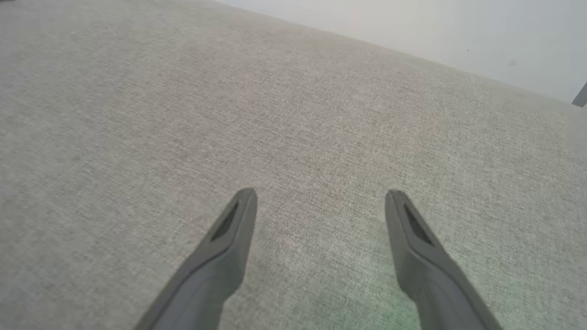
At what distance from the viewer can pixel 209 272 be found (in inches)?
3.22

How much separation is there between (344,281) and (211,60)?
183 mm

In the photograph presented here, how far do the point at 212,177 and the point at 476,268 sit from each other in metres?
0.122

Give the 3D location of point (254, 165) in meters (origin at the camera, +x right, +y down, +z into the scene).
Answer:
(-0.019, 0.000, 0.164)

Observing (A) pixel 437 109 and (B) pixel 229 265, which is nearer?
(B) pixel 229 265

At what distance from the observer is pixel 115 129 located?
6.99 inches

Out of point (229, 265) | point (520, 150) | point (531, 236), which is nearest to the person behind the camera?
point (229, 265)

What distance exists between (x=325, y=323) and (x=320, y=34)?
260 millimetres

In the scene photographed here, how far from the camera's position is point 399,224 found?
0.089 meters

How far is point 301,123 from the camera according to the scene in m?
0.190

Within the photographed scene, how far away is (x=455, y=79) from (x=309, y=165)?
16.6cm

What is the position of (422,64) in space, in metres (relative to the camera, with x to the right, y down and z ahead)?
(0.111, -0.086, 0.268)

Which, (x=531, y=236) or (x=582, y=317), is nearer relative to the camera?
(x=582, y=317)

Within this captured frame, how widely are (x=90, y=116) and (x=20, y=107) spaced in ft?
0.141

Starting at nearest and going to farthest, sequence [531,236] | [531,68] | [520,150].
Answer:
[531,236], [520,150], [531,68]

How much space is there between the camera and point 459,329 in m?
0.061

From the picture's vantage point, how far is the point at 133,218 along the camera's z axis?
142 millimetres

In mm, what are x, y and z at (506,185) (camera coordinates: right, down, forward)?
(113, 11, 166)

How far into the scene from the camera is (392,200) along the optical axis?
0.098 m

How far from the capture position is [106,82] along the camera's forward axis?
0.682 feet

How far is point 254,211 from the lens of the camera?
0.349 ft

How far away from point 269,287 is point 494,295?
88 millimetres

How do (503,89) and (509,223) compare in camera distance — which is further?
(503,89)
